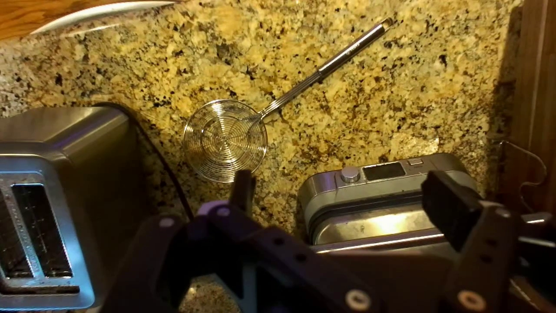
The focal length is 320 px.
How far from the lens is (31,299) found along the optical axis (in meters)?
0.461

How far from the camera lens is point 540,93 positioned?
0.473m

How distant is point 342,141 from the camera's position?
57.8 cm

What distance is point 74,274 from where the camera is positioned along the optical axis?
0.443 meters

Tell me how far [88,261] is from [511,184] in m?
0.695

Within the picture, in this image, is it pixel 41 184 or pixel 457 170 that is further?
pixel 457 170

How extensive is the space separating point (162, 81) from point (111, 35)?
0.331 feet

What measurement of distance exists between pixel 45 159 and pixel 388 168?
50.2 cm

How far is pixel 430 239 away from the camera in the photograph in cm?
42.2

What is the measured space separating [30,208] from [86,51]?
0.841 feet

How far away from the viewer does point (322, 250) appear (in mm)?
430

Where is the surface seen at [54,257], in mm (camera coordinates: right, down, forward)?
(-316, 141, 447)

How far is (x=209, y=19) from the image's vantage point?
494mm

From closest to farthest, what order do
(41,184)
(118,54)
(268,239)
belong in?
(268,239) → (41,184) → (118,54)

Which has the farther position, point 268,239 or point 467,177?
point 467,177

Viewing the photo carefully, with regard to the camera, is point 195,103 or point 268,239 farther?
point 195,103

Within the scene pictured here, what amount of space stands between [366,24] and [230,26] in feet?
0.704

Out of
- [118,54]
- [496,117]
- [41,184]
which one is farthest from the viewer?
[496,117]

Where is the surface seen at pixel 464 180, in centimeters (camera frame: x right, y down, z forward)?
(30.4, 3.9, 52.6)

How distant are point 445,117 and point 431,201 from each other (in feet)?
1.548

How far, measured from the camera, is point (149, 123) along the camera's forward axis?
55.8 cm

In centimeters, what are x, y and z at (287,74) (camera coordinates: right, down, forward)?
(1.2, -13.7, 52.8)

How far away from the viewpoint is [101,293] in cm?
46.0
